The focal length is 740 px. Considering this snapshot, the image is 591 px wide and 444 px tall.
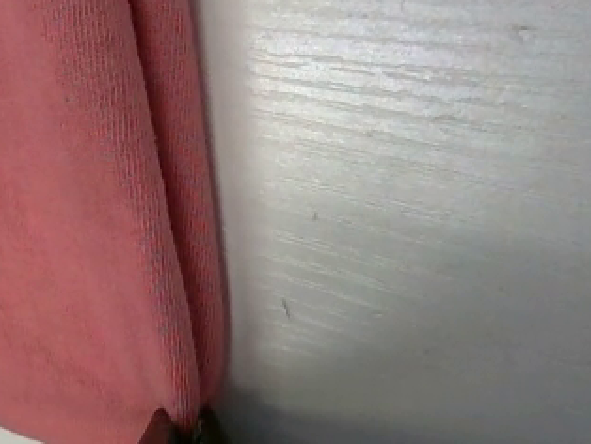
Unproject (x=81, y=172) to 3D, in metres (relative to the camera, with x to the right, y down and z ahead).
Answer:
(-0.036, -0.008, 0.124)

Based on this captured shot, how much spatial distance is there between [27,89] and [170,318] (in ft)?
0.150

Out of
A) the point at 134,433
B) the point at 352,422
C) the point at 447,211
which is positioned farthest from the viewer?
the point at 134,433

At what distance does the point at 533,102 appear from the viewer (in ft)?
0.297

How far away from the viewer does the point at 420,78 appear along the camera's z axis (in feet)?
0.317

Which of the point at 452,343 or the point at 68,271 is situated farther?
the point at 68,271

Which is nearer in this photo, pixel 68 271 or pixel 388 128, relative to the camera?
pixel 388 128

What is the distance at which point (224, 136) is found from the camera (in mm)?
115

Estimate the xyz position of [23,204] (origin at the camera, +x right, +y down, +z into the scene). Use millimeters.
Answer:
(-52, -4, 138)

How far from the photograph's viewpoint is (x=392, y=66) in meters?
0.098

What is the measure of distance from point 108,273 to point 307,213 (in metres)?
0.041

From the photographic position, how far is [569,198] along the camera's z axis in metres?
0.092

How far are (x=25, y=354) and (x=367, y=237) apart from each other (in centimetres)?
9.0

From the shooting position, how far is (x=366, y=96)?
0.332 ft

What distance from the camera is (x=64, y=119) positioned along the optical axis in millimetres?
121

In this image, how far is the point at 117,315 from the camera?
0.436 feet

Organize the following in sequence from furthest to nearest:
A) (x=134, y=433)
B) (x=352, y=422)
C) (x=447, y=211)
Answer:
(x=134, y=433) > (x=352, y=422) > (x=447, y=211)

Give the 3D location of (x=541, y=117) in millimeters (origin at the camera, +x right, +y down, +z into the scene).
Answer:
(28, -12, 91)

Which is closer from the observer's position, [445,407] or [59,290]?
[445,407]

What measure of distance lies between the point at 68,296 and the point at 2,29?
0.050 m

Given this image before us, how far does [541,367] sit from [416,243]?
0.076 ft

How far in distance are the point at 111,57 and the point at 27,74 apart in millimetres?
19

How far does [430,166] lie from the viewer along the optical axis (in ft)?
0.328
